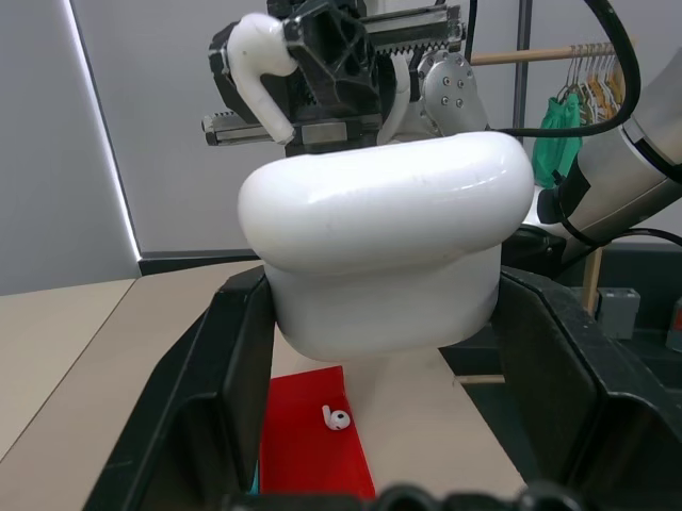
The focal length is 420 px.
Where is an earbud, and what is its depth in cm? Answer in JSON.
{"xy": [337, 419], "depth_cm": 31.9}
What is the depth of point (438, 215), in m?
0.071
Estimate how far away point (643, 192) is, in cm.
28.1
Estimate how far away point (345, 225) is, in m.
0.071
